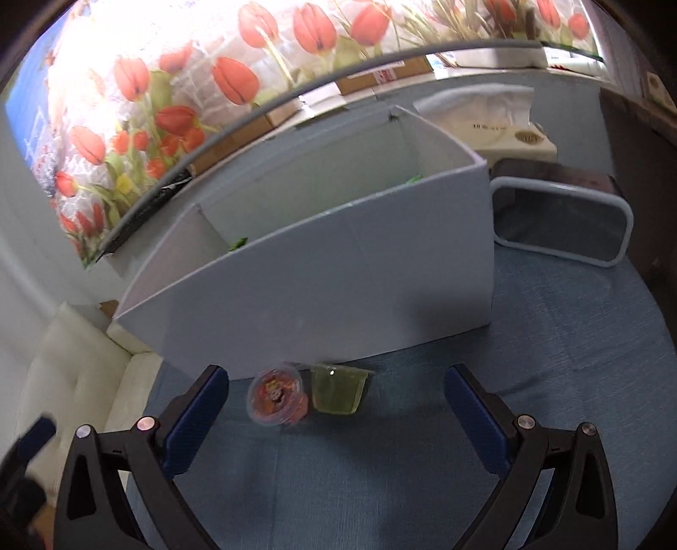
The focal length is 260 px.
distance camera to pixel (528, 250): 6.7 inches
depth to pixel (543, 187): 4.9 inches
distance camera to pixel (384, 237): 4.0 inches
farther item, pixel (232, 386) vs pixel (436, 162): Pixel (232, 386)
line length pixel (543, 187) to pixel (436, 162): 3.2 inches
